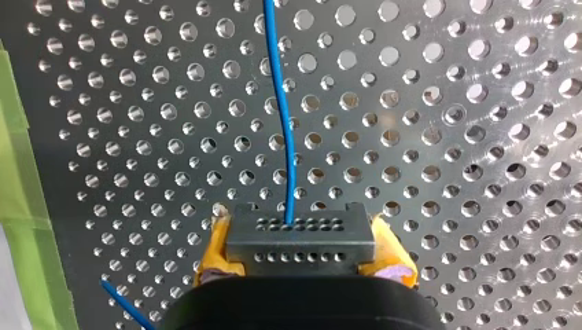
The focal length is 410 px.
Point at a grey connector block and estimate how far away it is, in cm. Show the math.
Position in the image: (317, 246)
Opposite edges: (226, 241), (372, 239)
Apparent span = √((372 − 226)² + (241 − 239)²) = 146 px
Actual span ≈ 4.0 cm
Depth = focal length × actual span / apparent span = 410 × 4.0 / 146 = 11.2 cm
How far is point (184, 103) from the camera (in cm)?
22.7
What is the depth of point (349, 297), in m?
0.08
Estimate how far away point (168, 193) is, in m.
0.25
